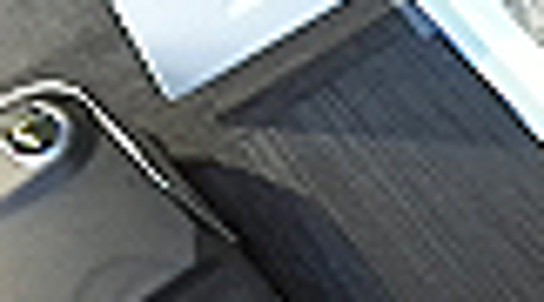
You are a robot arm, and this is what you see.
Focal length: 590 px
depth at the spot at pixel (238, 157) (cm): 82.4
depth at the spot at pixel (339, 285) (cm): 74.7
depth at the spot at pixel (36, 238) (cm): 52.1
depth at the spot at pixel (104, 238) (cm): 52.0
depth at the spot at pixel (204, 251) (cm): 52.5
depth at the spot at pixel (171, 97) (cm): 76.5
